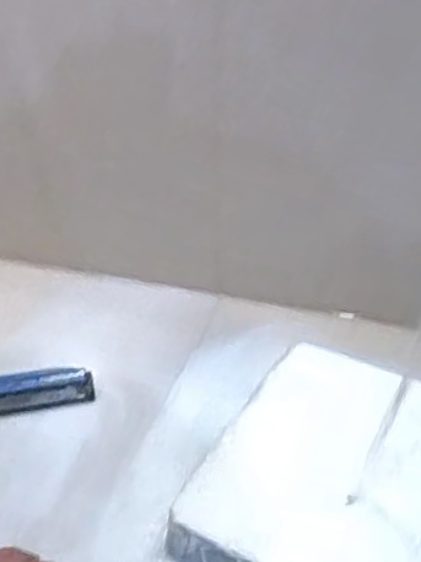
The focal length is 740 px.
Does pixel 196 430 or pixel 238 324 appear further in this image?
pixel 238 324

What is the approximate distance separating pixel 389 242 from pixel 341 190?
0.392ft

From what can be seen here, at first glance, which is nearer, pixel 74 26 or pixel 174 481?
pixel 174 481

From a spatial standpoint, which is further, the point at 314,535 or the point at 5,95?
the point at 5,95

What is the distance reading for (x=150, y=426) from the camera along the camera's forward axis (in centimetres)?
100.2

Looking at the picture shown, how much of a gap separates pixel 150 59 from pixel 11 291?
0.46m

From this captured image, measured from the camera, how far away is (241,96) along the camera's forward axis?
1.13m

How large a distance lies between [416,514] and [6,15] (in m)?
0.92

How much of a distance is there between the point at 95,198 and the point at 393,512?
747 millimetres

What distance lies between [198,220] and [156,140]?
0.16m

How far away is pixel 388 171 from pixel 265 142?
0.20 meters

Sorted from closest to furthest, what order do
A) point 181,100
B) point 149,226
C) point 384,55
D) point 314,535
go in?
point 314,535, point 384,55, point 181,100, point 149,226

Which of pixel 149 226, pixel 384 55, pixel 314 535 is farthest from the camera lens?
pixel 149 226

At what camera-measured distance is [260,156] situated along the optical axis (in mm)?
1197

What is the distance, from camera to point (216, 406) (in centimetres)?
100.2

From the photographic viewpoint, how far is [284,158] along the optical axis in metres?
1.19

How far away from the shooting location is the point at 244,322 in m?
1.15

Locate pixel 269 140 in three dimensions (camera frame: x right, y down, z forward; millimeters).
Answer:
(93, -224, 1178)

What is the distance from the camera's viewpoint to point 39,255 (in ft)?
4.47

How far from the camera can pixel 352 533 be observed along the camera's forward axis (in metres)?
0.81

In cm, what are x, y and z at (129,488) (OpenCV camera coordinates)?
(-10.1, 26.0, 91.4)

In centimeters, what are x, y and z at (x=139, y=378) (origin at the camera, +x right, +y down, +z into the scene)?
(-10.4, 14.3, 107.1)

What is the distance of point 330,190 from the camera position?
1215mm
